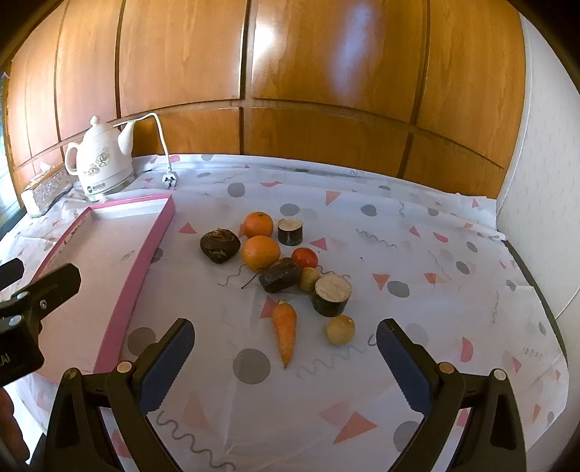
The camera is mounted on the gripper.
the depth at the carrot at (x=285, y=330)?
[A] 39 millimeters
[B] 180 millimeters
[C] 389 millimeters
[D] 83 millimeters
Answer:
[B]
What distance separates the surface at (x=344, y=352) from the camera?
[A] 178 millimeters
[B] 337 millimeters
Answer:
[A]
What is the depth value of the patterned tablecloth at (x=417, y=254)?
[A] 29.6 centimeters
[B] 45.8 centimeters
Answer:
[A]
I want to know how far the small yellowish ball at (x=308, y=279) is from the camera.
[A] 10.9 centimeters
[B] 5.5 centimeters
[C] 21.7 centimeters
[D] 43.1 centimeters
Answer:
[C]
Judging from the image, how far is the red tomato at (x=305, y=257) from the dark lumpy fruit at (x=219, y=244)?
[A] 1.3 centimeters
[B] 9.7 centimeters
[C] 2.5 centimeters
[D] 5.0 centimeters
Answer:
[B]
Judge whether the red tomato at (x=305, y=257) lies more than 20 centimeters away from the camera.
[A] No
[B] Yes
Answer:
[B]
